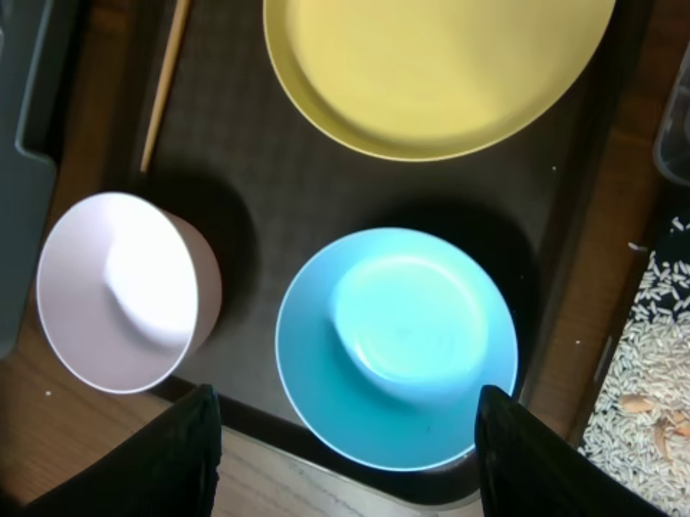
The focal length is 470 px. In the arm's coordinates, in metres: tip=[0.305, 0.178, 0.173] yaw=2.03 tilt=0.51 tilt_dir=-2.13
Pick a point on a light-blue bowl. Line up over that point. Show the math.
Light-blue bowl: at (398, 345)
Going straight down, the gripper lands at: (431, 319)
Offset right in the picture ≈ -0.018 m
Offset up in the picture ≈ -0.017 m
Picture right, in the arm's axes = (cos(yaw), sin(yaw)) = (cos(2.03), sin(2.03)) = (-0.443, 0.896)
Picture up, in the arm's axes = (-sin(yaw), cos(yaw)) = (-0.896, -0.443)
Move = offset right · picture right + offset up · picture up = -0.018 · (-0.443, 0.896) + (-0.017) · (-0.896, -0.443) = (0.023, -0.009) m
Goal = tip + move = (0.305, 0.178) + (0.023, -0.009) = (0.328, 0.169) m
Distance to move = √(0.023² + (-0.009)²) = 0.025 m
Already lined up (within 0.02 m)? 0.025 ≥ 0.02, so no
